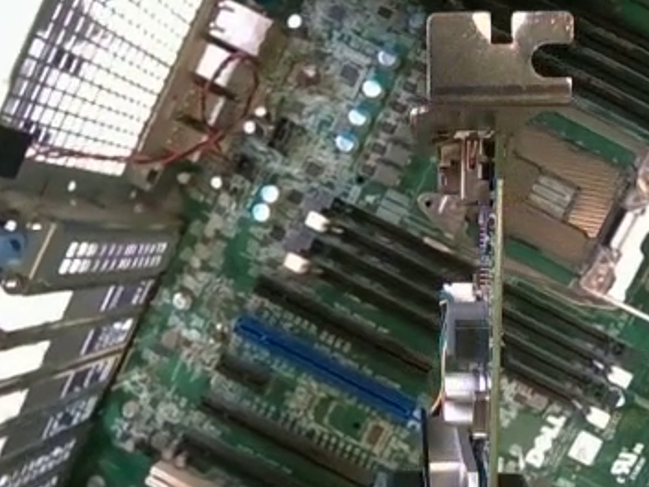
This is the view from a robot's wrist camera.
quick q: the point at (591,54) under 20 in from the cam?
Yes
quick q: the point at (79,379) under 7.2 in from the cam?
No
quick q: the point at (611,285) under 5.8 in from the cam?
No
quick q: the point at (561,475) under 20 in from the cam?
Yes
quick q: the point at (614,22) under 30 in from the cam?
Yes
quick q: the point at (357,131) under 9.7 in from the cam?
No
